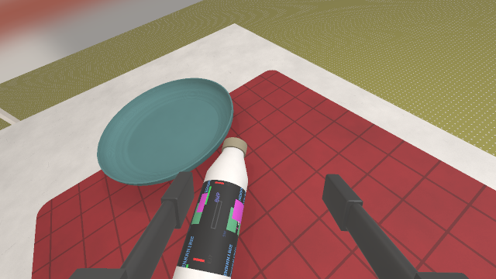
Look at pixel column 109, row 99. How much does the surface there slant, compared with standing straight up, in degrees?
90 deg

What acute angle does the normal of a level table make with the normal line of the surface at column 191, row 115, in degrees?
0 deg

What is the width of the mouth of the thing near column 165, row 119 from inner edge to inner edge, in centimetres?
20.5 cm

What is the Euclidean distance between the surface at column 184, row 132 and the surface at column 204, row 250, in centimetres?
19.2 cm

